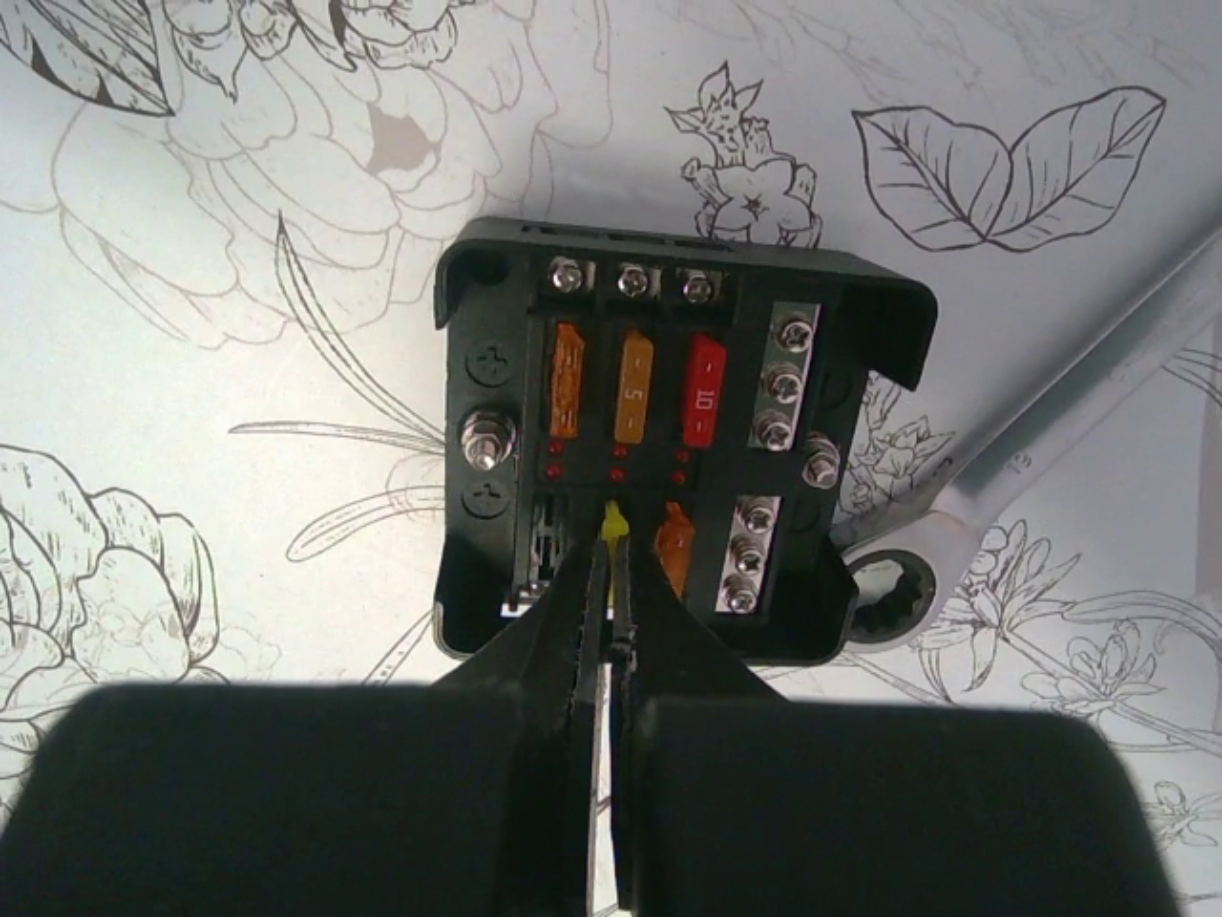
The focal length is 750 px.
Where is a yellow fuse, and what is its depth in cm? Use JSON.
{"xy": [638, 348], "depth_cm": 13.9}
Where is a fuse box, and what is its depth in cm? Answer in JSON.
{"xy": [673, 377], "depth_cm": 14.6}
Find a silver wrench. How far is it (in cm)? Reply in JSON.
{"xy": [927, 535], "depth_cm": 17.9}
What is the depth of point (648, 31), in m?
0.14
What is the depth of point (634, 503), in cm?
15.5
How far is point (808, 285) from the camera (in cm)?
13.9
